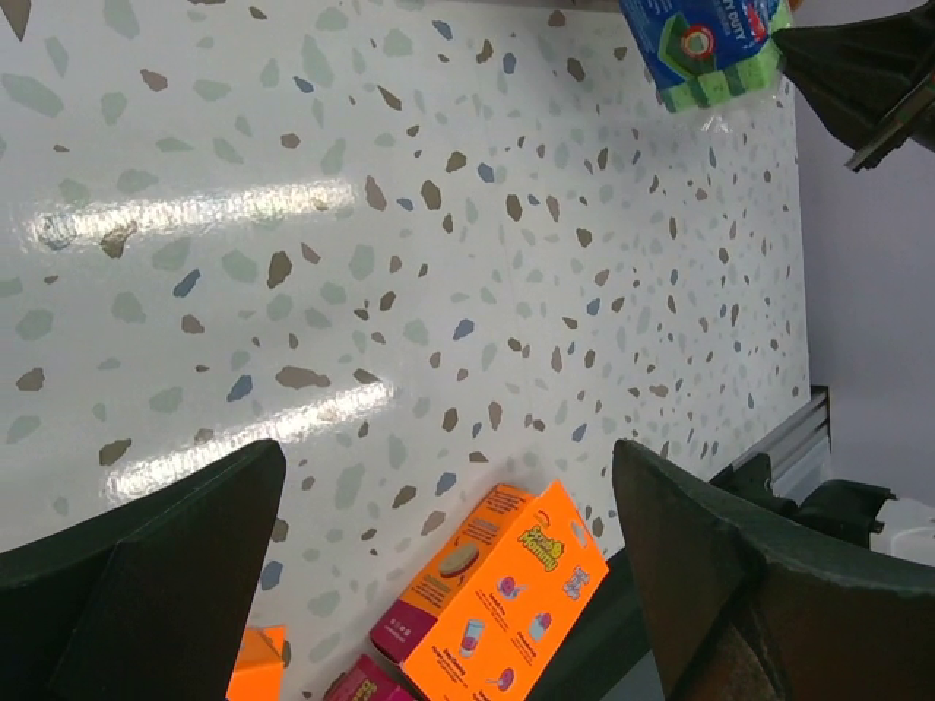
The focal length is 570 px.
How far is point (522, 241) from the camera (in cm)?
41.1
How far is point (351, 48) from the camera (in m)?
0.319
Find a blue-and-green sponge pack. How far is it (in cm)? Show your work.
Position in the image: (709, 50)
Endpoints: (643, 56), (780, 56)
Apparent span = 780 - 643 = 137 px
Actual span ≈ 7.8 cm
Distance = focal length · actual span / apparent span = 570 · 7.8 / 137 = 32.5 cm
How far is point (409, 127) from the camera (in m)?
0.345
